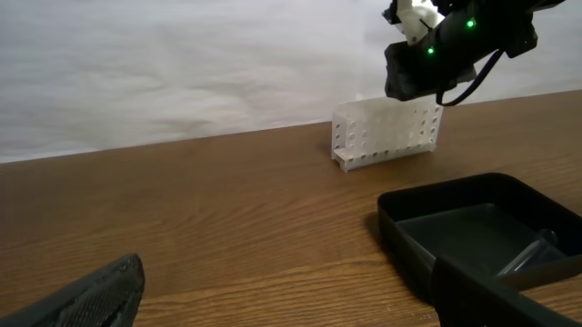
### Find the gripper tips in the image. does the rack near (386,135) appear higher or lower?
higher

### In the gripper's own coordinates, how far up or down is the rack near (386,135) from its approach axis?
down: 9.9 centimeters

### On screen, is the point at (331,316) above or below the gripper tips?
below

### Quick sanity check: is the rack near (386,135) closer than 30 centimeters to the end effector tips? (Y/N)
N

